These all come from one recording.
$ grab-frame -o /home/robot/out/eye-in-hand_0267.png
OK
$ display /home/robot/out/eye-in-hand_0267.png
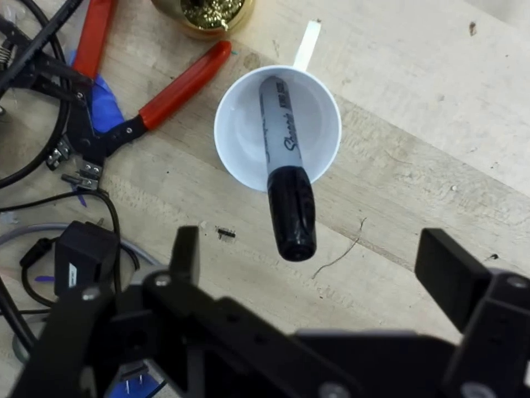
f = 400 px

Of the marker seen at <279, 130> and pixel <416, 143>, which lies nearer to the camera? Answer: marker seen at <279, 130>
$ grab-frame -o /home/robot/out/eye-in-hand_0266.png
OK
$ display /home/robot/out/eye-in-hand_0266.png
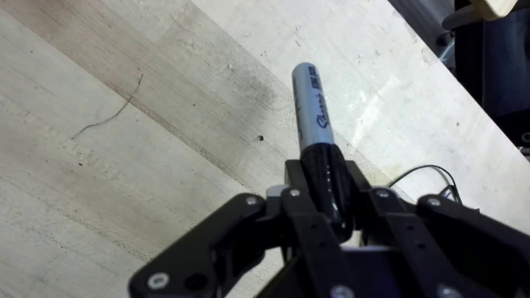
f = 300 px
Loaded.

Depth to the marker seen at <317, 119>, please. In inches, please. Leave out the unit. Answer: 7
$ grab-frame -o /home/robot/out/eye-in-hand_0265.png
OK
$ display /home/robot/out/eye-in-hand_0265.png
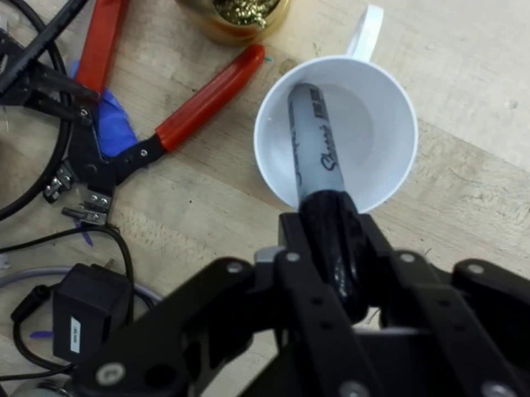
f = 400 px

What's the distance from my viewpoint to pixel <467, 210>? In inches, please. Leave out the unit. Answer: 10
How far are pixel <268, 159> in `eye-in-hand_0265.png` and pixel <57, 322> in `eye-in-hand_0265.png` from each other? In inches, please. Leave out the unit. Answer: 7
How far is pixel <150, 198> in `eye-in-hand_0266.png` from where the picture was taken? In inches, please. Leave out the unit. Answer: 9
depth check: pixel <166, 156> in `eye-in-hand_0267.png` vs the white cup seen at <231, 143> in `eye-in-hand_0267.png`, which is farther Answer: pixel <166, 156> in `eye-in-hand_0267.png`
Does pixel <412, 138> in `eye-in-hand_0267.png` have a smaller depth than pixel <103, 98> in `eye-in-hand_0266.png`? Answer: No
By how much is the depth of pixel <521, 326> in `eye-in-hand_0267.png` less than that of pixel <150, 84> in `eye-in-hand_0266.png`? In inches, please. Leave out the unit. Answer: 5
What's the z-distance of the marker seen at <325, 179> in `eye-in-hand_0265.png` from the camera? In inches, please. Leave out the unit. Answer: 7
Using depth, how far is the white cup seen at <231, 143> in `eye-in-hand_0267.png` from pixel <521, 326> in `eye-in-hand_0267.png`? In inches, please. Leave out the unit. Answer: 8
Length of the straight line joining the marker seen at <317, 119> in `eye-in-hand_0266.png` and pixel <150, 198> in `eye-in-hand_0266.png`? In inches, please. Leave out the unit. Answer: 6
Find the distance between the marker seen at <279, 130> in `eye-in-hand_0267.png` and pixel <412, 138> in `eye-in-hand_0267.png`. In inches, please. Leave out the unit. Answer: 5
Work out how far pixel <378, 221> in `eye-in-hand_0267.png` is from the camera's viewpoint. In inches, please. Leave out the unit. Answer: 13
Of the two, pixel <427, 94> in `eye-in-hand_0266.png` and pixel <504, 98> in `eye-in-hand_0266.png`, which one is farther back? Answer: pixel <504, 98> in `eye-in-hand_0266.png`
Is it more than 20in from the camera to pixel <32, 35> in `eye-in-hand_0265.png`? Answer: No
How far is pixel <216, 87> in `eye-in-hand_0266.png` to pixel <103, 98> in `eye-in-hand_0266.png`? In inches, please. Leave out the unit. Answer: 3
